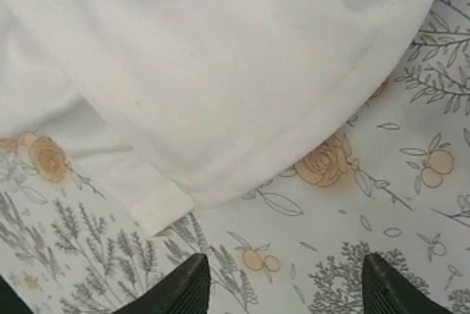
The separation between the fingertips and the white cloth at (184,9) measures 113 mm.
